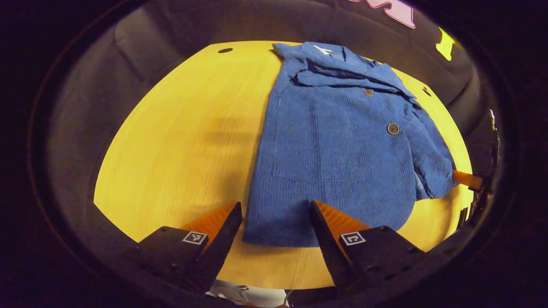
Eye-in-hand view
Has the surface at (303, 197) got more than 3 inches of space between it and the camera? yes
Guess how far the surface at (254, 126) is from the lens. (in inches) roughly 8.4 inches
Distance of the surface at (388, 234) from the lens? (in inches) roughly 2.4 inches
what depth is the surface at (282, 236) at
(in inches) roughly 5.3 inches
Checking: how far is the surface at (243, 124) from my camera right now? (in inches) roughly 8.6 inches
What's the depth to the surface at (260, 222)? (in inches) roughly 5.6 inches
